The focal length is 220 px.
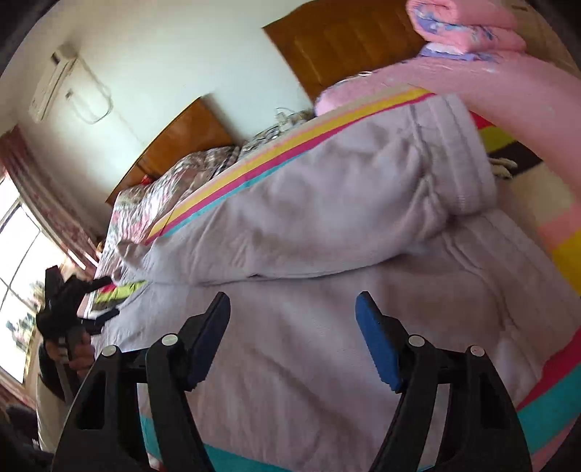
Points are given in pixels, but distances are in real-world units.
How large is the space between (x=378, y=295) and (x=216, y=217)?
0.24 m

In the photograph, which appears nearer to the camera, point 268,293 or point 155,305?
point 268,293

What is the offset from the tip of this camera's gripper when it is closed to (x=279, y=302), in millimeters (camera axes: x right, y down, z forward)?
(-12, 16, 54)

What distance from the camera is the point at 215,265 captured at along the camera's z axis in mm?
259

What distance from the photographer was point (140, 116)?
125.2 cm

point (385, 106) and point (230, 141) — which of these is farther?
point (230, 141)

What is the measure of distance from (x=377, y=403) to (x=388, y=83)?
103.6 cm

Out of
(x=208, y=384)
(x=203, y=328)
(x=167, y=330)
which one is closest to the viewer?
(x=203, y=328)

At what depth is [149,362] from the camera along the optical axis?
0.182 feet

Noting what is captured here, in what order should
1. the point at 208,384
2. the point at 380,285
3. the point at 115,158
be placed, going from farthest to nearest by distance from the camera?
the point at 115,158
the point at 208,384
the point at 380,285

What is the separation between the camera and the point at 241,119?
4.587ft

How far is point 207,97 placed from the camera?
4.105 feet

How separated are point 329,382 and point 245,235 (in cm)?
18.7

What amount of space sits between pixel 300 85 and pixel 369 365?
58.20 inches

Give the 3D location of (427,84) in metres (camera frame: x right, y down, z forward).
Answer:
(0.485, -0.559, 0.550)

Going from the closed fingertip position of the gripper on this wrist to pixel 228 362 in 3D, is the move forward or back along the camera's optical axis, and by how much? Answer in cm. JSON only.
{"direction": "forward", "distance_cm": 4.1}

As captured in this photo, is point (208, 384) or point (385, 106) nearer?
point (208, 384)

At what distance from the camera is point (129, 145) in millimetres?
1407

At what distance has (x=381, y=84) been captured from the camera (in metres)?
0.73

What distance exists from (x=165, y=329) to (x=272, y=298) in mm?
183

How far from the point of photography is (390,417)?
86 millimetres

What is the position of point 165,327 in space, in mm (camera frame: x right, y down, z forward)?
(-176, 120, 256)

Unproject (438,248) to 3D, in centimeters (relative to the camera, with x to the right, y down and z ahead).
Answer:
(10.2, 0.6, 13.3)

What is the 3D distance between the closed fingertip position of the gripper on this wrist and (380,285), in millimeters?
60

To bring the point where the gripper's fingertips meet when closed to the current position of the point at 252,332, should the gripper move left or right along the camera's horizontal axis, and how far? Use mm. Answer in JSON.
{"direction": "left", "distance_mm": 36}

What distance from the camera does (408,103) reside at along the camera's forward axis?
0.29 metres

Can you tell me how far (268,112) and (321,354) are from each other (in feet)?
5.19
